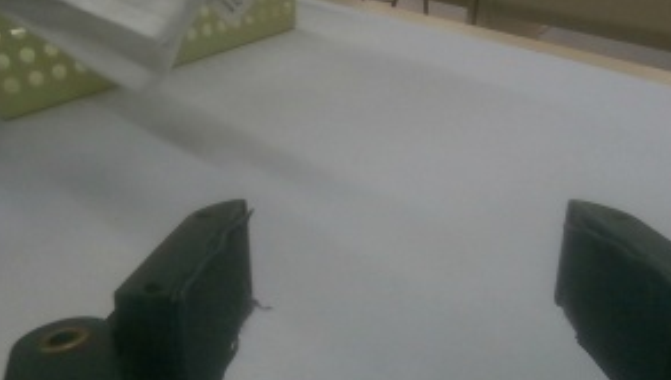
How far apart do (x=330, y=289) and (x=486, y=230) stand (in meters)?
0.08

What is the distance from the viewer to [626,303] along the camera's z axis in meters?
0.07

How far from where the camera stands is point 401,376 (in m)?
0.17

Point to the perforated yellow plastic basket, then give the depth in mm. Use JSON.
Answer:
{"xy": [3, 56], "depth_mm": 316}

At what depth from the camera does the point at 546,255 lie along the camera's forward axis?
0.706ft

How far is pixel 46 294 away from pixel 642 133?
33.5cm

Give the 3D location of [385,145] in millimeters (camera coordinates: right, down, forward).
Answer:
(31, -26, 298)

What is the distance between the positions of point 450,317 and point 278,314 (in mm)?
66

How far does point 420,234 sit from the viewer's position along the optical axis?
22.9 cm

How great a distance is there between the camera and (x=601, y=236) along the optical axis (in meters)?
0.08

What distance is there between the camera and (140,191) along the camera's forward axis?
264 mm

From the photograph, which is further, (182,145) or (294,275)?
(182,145)

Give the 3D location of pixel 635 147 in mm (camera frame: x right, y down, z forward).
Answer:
(181, -25, 290)

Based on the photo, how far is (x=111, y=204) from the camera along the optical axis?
25.4 centimetres

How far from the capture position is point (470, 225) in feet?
0.77

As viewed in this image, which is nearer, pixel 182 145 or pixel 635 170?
pixel 635 170

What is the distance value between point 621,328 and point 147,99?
1.128 ft

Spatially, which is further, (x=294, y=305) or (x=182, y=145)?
(x=182, y=145)
